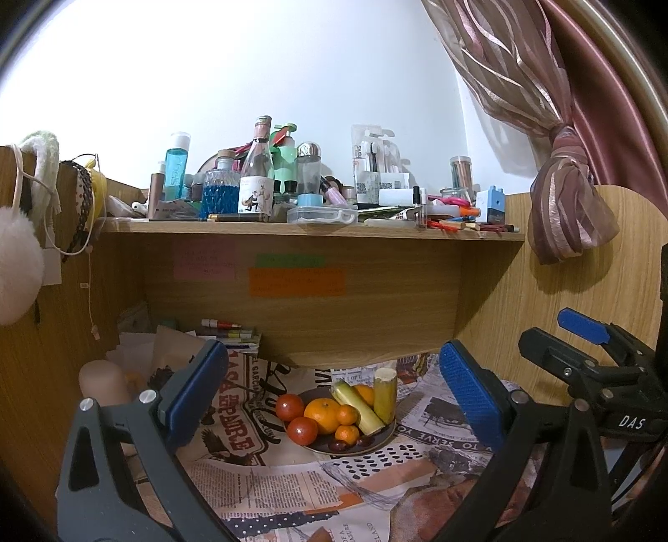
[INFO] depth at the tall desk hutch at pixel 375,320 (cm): 59.3
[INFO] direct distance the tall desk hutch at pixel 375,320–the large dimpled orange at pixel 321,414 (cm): 28.6
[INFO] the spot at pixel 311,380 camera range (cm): 54.3
